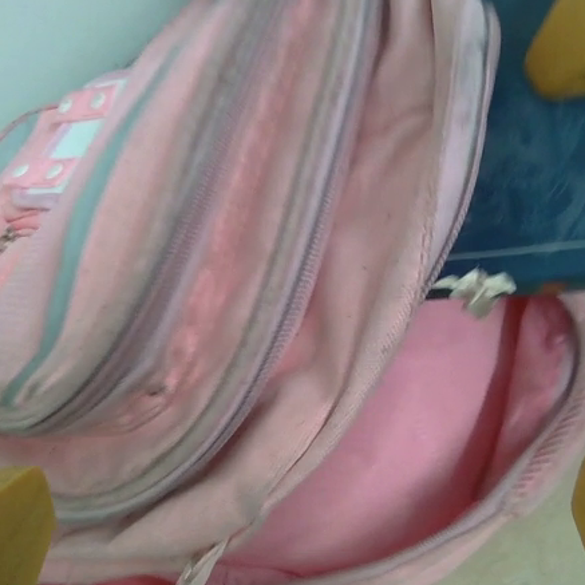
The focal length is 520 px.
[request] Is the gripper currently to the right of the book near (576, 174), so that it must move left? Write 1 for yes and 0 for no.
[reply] 0
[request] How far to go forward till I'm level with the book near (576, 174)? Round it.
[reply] 7 centimetres
